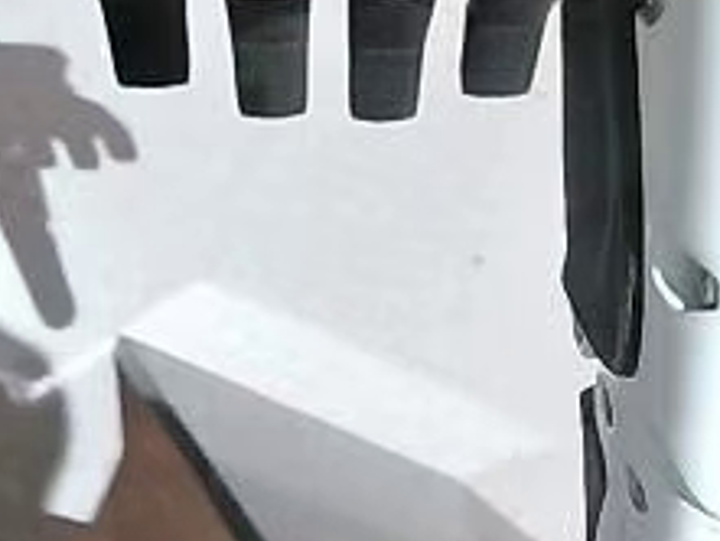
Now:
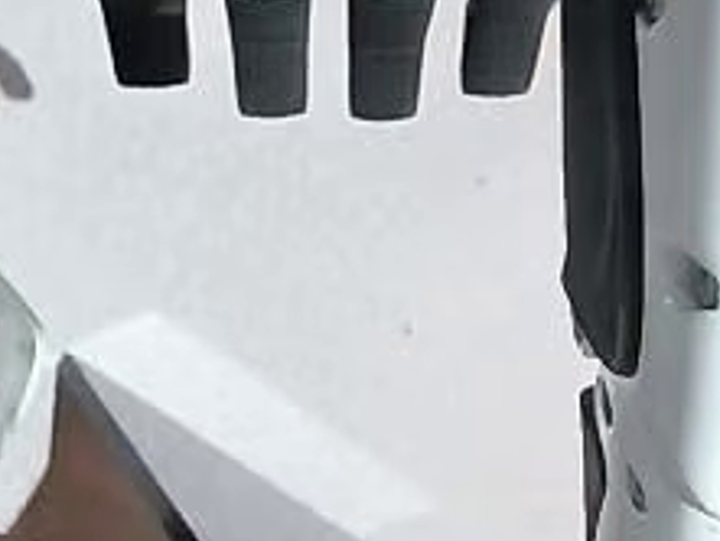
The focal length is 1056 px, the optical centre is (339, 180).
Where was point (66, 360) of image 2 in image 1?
[121, 343]
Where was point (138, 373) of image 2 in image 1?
[198, 345]
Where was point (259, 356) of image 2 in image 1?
[322, 311]
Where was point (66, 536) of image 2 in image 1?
[148, 515]
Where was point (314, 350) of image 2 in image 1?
[381, 296]
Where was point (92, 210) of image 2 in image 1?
[122, 188]
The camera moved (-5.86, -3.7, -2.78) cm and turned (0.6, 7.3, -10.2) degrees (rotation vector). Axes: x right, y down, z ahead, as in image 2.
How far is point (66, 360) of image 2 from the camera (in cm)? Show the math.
In image 1: (121, 343)
Lens distortion: small
With the camera's turn undone = (121, 343) rotated by (-0.6, -7.3, 10.2) degrees = (-52, 306)
Disparity in x = -52 − 66 = -118 px
Pixels from centre = -52 − 339 = -391 px
Depth = (focal length × move right − pixels from centre × move ahead) ÷ disparity = (1056 × (-5.86) − (-391) × (-2.78)) ÷ (-118) = (-6188.16 − 1086.98) ÷ (-118) = -7275.14 ÷ (-118) = 61.7 cm
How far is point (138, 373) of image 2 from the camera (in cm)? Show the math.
In image 1: (198, 345)
Lens distortion: small
With the camera's turn undone = (198, 345) rotated by (-0.6, -7.3, 10.2) degrees = (29, 320)
Disparity in x = 29 − 138 = -109 px
Pixels from centre = 29 − 339 = -310 px
Depth = (focal length × move right − pixels from centre × move ahead) ÷ disparity = (1056 × (-5.86) − (-310) × (-2.78)) ÷ (-109) = (-6188.16 − 861.8) ÷ (-109) = -7049.96 ÷ (-109) = 64.7 cm
